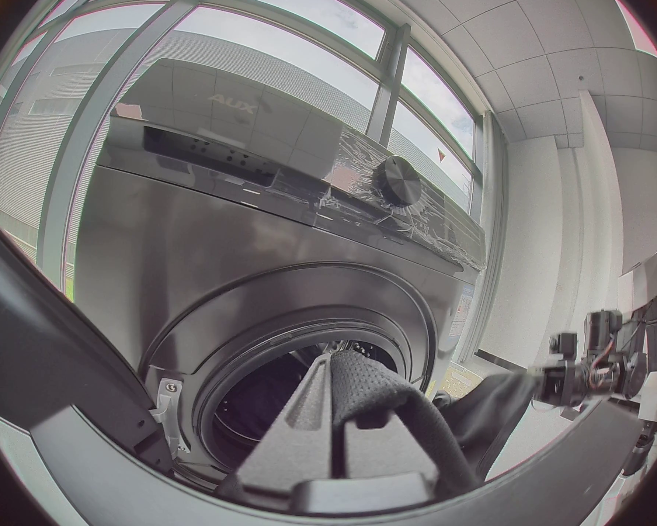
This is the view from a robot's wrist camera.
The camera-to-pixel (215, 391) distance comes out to 15.7cm.
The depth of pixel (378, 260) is 20.9cm.
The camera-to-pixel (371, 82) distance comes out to 100.4cm.
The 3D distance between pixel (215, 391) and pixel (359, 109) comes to 143.6cm.
